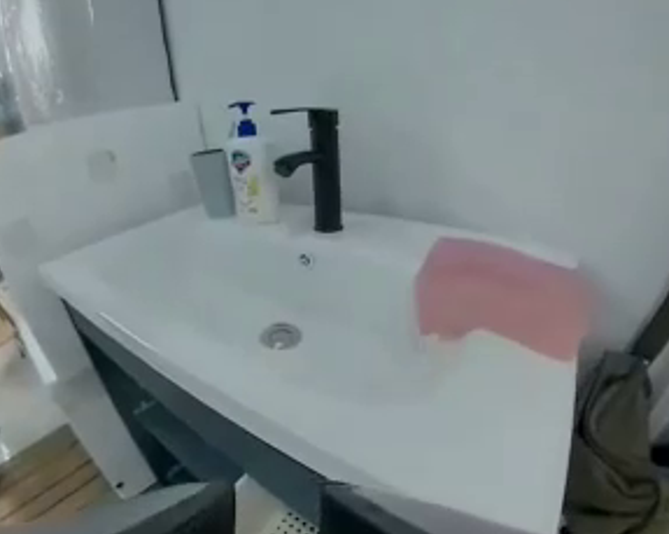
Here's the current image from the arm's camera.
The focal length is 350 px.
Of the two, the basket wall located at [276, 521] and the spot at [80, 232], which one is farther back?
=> The spot at [80, 232].
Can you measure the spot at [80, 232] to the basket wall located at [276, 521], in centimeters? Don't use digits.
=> Sixty-four centimetres.
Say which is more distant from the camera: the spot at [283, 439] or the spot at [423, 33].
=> The spot at [423, 33].
